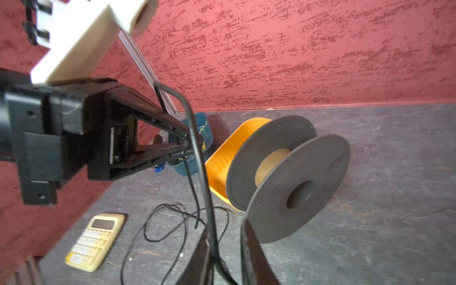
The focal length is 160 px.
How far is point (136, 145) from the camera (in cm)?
15.2
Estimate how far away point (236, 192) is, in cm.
28.1
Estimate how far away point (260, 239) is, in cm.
25.4
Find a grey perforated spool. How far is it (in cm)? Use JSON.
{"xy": [287, 132], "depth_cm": 26.8}
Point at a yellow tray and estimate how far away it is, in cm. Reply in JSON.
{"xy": [217, 163], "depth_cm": 44.8}
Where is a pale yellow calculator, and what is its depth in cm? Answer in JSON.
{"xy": [87, 253], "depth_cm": 41.9}
